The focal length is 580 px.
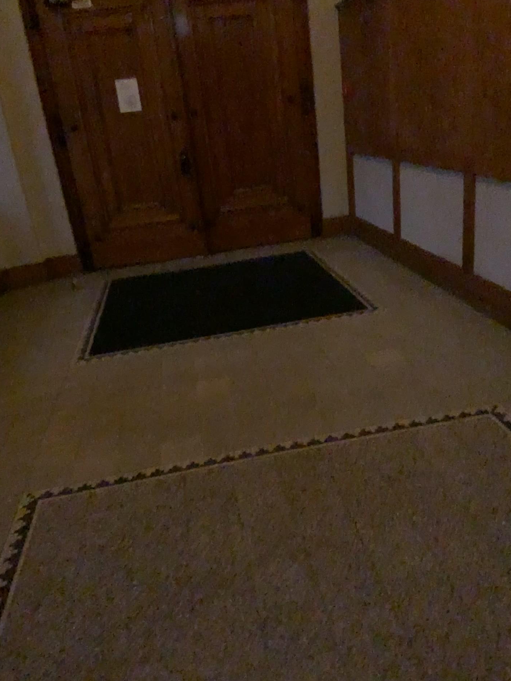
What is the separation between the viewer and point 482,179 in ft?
11.9

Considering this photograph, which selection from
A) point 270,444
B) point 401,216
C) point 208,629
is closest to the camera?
point 208,629

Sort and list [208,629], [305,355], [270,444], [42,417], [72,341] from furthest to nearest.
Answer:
[72,341] → [305,355] → [42,417] → [270,444] → [208,629]

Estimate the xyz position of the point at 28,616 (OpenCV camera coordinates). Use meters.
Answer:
(-0.73, 0.89, 1.88)

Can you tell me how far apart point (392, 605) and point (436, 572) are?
0.65ft

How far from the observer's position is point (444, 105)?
3859mm

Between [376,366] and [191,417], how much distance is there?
1068 mm

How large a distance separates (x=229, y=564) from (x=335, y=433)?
880mm

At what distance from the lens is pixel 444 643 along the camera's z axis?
1.62 meters

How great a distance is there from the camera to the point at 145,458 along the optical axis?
2.67 m

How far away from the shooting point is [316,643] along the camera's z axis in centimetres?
167

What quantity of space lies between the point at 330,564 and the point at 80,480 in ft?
3.98

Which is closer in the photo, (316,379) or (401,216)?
(316,379)

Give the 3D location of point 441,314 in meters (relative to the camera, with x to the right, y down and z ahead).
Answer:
(1.24, -0.17, 3.87)

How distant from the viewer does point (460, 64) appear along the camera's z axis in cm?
354

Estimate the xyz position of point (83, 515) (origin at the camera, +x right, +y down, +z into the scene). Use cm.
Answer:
(-69, 70, 234)

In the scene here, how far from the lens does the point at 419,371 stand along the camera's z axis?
123 inches

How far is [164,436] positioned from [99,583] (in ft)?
3.06

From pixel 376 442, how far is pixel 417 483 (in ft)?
1.07

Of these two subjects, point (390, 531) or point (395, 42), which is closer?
point (390, 531)

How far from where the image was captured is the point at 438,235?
14.1 feet

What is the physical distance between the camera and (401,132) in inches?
183

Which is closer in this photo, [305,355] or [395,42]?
[305,355]
